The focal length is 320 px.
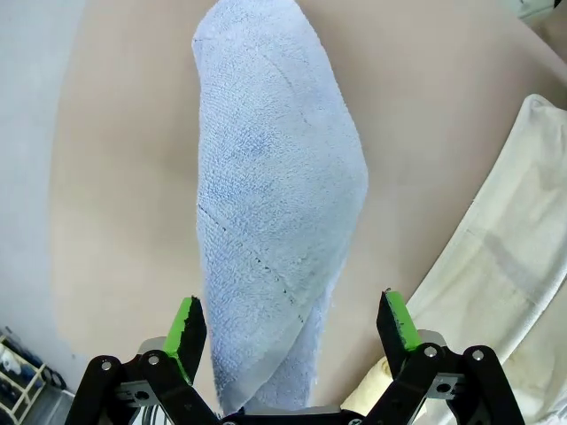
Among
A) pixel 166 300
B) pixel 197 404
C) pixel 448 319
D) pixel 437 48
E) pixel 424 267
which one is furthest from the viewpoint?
pixel 166 300

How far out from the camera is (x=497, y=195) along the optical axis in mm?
228

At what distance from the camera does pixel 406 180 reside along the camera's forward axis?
24.9cm

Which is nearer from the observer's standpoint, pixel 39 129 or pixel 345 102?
pixel 345 102

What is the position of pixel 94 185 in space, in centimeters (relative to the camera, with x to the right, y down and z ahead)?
(-18.0, -2.9, 27.1)

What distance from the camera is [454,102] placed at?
0.22m

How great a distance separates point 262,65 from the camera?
0.15 meters

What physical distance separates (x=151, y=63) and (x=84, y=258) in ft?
0.73

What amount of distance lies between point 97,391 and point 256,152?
4.58 inches

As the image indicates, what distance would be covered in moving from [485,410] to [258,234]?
111 mm

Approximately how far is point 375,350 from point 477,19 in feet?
1.13

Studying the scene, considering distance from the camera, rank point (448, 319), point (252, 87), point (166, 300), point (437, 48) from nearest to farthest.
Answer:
1. point (252, 87)
2. point (437, 48)
3. point (448, 319)
4. point (166, 300)

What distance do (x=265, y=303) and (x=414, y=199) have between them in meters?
0.18

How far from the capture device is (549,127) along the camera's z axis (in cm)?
18.7

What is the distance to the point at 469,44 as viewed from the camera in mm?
198

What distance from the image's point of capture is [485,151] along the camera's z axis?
0.23 m

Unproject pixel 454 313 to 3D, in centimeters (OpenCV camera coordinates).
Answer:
(14.2, 8.1, 23.0)

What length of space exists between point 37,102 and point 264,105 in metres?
0.26

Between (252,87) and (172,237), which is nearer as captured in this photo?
(252,87)

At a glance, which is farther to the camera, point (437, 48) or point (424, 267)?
point (424, 267)

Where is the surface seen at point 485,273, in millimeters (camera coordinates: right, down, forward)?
(159, 45, 214)

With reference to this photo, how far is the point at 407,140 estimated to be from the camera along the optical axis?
0.774ft

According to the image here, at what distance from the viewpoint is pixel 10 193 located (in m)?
0.28
